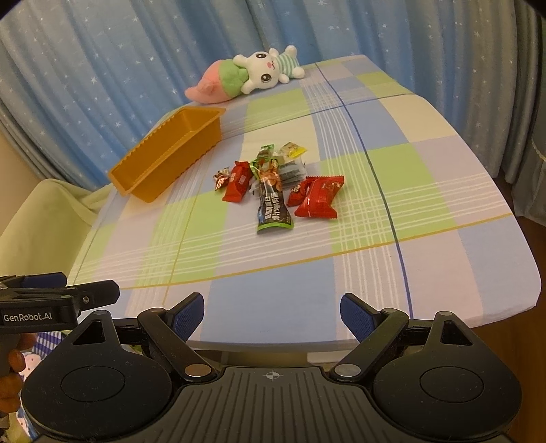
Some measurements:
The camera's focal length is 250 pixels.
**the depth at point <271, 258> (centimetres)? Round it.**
30

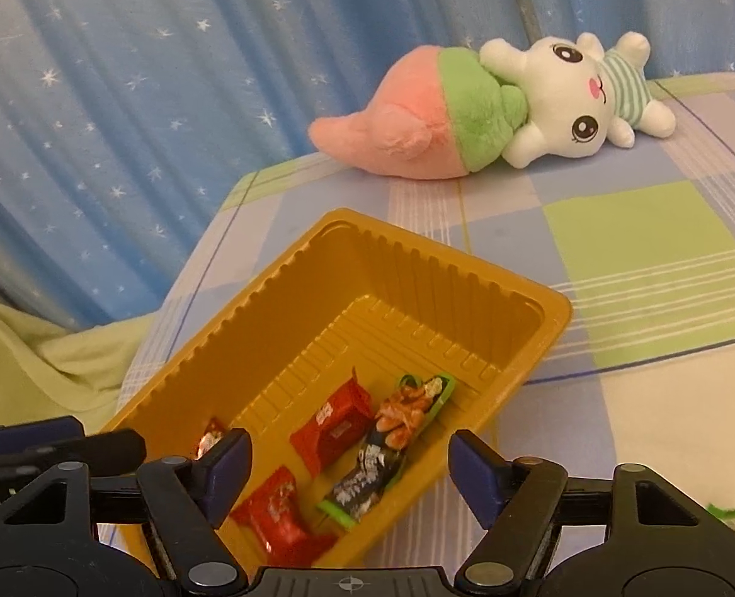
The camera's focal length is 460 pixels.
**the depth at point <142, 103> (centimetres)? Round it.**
66

